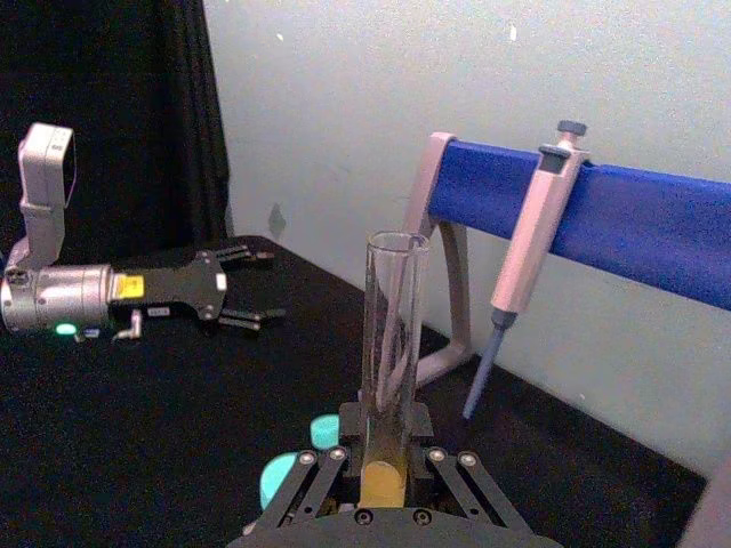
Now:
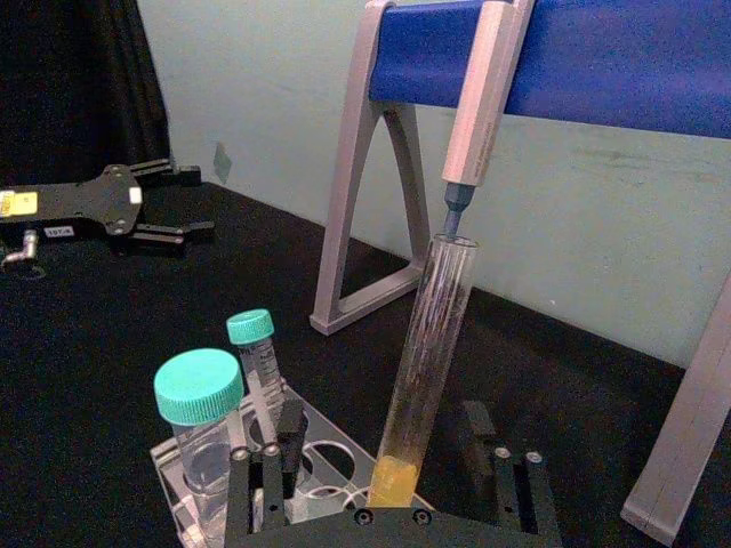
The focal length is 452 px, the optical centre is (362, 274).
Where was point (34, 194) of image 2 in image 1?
[141, 278]
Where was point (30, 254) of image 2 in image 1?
[137, 332]
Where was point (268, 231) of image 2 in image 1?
[318, 295]
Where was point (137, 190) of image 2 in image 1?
[222, 276]
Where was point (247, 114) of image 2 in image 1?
[305, 185]
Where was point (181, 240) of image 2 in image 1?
[258, 326]
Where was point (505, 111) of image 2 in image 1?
[549, 251]
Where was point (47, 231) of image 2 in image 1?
[149, 311]
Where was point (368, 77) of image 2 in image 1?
[428, 197]
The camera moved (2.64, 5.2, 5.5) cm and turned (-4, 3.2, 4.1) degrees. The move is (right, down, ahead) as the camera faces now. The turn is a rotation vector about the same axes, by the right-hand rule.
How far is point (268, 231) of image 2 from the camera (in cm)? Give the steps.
In image 1: (318, 295)
Lens distortion: small
With the camera's turn undone = (318, 295) rotated by (4, -3.2, -4.1) degrees = (293, 268)
Parallax in y = 268 − 231 = 37 px
Pixels from centre = 268 − 274 = -6 px
Depth = (focal length × move down − pixels from centre × move ahead) ÷ parallax = (452 × 5.2 − (-6) × 5.5) ÷ 37 = (2350.4 − (-33)) ÷ 37 = 2383.4 ÷ 37 = 64.4 cm
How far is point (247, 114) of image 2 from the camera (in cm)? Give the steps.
In image 1: (305, 185)
Lens distortion: small
With the camera's turn undone = (305, 185) rotated by (4, -3.2, -4.1) degrees = (270, 156)
Parallax in y = 156 − 114 = 42 px
Pixels from centre = 156 − 274 = -118 px
Depth = (focal length × move down − pixels from centre × move ahead) ÷ parallax = (452 × 5.2 − (-118) × 5.5) ÷ 42 = (2350.4 − (-649)) ÷ 42 = 2999.4 ÷ 42 = 71.4 cm
